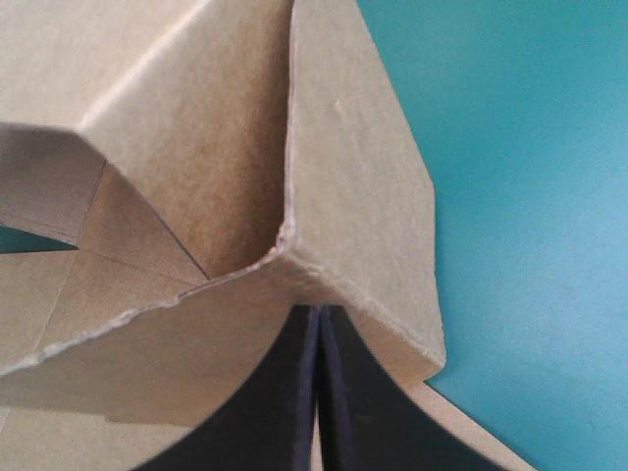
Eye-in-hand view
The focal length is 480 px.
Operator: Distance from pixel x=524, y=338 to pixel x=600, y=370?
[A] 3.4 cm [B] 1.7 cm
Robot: [A] 3.4 cm
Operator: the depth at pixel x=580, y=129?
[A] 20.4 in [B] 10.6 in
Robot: [B] 10.6 in
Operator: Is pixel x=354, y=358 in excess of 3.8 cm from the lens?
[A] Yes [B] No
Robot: [A] Yes
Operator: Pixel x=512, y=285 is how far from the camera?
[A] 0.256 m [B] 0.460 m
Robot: [A] 0.256 m
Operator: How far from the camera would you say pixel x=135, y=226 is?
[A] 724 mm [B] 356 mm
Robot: [B] 356 mm
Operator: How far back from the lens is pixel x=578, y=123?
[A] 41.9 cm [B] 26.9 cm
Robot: [B] 26.9 cm
